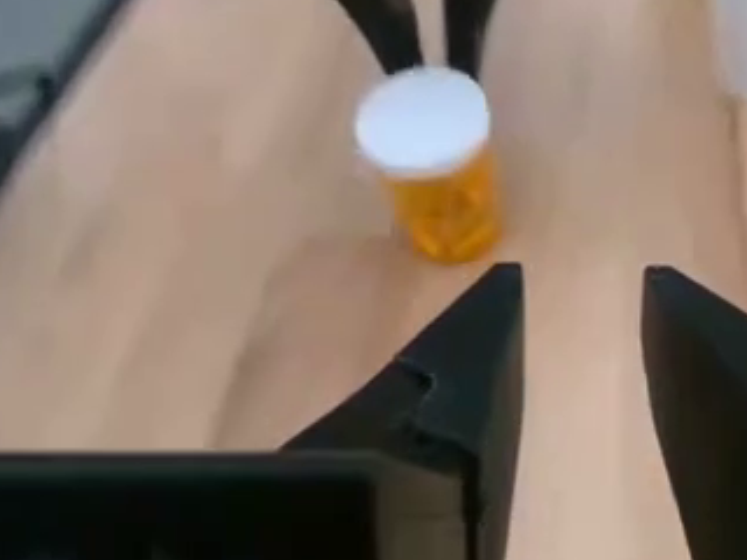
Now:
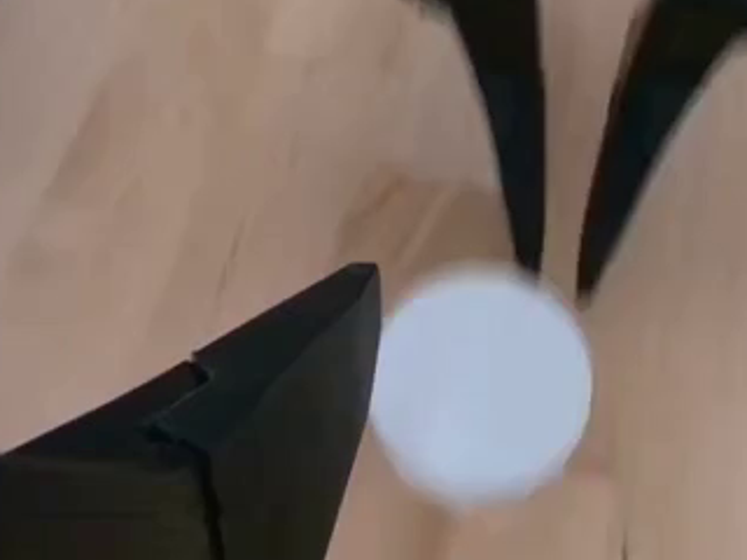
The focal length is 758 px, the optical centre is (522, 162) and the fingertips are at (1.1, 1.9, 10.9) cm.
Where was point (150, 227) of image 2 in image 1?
[128, 302]
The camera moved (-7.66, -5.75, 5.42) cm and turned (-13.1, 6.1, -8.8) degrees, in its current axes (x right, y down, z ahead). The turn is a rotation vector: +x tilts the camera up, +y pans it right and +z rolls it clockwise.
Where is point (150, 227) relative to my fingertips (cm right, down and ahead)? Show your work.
Same point in image 1: (128, 302)
Lens distortion: small
Corrected for the turn = (128, 302) rotated by (13.1, -6.1, 8.8) degrees = (18, 59)
Disparity in y = 59 - 227 = -168 px
Pixels from centre = 59 - 162 = -103 px
Depth = (focal length · move down - pixels from centre · move ahead) / disparity = (758 · (-5.75) - (-103) · 5.42) / (-168) = (-4358.5 - (-558.26)) / (-168) = -3800.24 / (-168) = 22.6 cm
Right of the camera = (x - centre x) · depth / focal length = (150 - 522) · 22.6 / 758 = -11.1 cm
Down from the camera = (y - centre y) · depth / focal length = (227 - 162) · 22.6 / 758 = 1.9 cm
Offset = (right, down, depth) - fingertips = (-11.1, 1.9, 22.6) - (1.1, 1.9, 10.9) = (-12.2, 0.0, 11.7) cm
Between the fingers? no
